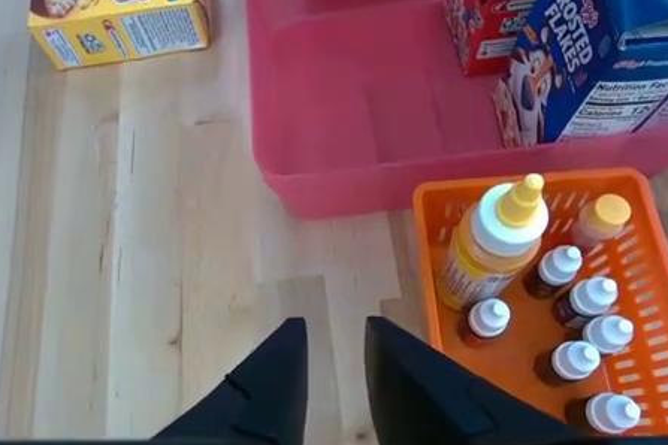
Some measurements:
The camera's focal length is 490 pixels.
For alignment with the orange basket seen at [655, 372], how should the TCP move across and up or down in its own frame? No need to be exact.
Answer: 15cm to the right; 7cm down
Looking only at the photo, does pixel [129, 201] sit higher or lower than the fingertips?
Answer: higher
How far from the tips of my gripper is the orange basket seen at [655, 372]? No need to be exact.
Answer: 19cm
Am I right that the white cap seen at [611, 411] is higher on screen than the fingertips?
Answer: nope
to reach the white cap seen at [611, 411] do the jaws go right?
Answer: yep
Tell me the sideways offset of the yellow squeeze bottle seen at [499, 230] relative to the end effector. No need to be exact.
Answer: 7cm to the right
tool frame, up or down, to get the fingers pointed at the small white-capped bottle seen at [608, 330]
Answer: down
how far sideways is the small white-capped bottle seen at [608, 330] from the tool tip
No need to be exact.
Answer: 13cm to the right
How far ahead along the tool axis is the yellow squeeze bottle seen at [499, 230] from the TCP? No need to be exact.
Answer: 9cm
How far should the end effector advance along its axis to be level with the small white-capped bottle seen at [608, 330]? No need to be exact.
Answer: 10cm
